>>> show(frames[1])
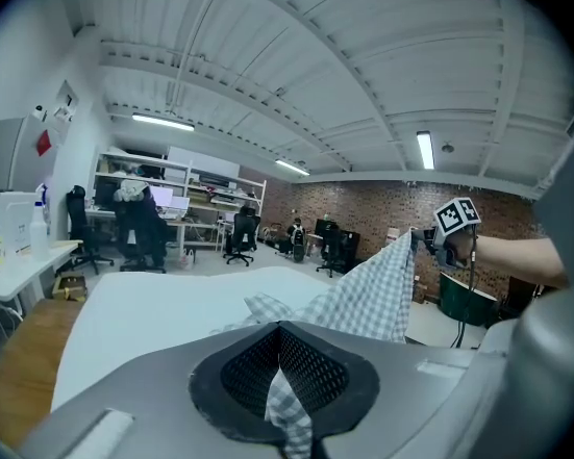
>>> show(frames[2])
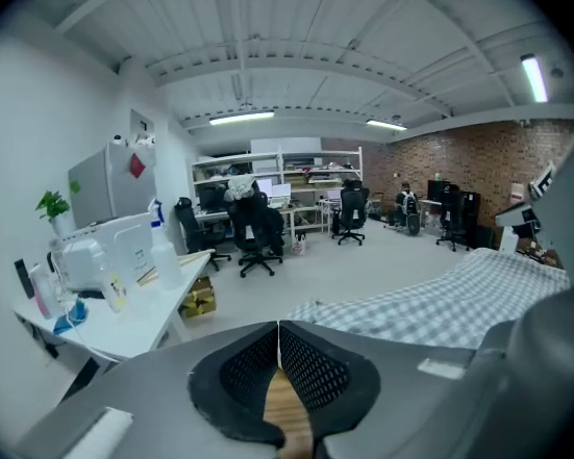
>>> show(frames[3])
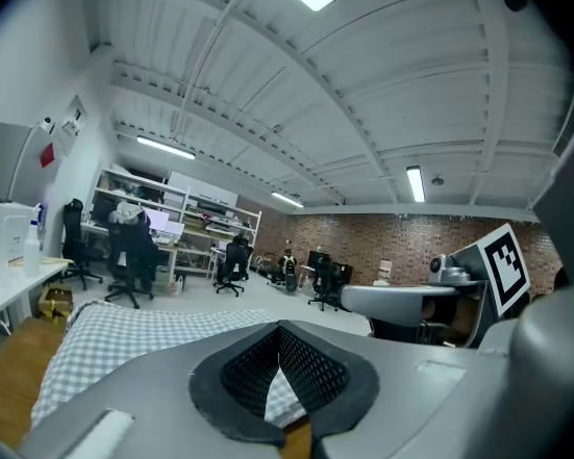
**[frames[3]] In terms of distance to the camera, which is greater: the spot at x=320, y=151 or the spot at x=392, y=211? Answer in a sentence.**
The spot at x=392, y=211 is the farther one.

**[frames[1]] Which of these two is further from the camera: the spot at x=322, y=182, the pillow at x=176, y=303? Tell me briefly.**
the spot at x=322, y=182

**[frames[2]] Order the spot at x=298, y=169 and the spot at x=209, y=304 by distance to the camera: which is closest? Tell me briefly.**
Looks like the spot at x=209, y=304.

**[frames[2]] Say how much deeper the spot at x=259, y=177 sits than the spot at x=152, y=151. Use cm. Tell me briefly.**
Around 198 cm, I think.

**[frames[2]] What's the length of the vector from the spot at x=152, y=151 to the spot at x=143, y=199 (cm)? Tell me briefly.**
Around 101 cm, point to point.

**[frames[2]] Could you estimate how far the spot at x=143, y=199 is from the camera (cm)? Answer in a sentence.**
I'd say 91 cm.

